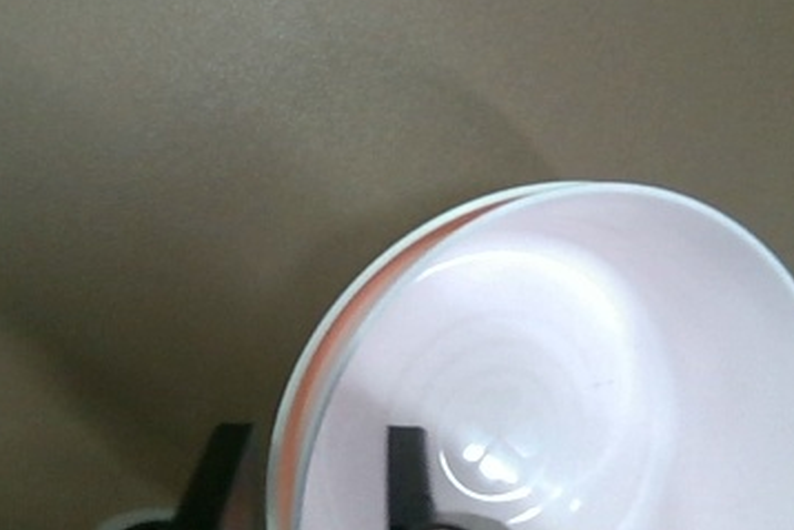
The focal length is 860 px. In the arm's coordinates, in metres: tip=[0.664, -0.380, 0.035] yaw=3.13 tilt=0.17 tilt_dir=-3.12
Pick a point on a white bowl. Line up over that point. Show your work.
White bowl: at (296, 462)
Spot straight below the gripper: (318, 476)
Error right in the picture ≈ -0.005 m
Error up in the picture ≈ 0.005 m
Picture right, in the arm's axes = (cos(yaw), sin(yaw)) = (cos(3.13), sin(3.13)) = (-1.000, 0.012)
Picture up, in the arm's axes = (-sin(yaw), cos(yaw)) = (-0.012, -1.000)
Move = error right × picture right + error up × picture up = -0.005 × (-1.000, 0.012) + 0.005 × (-0.012, -1.000) = (0.005, -0.005) m
Goal = tip + move = (0.664, -0.380) + (0.005, -0.005) = (0.669, -0.385) m
Distance to move = √(0.005² + (-0.005)²) = 0.007 m
Lined up before the move (within 0.02 m)? 0.007 < 0.02, so yes
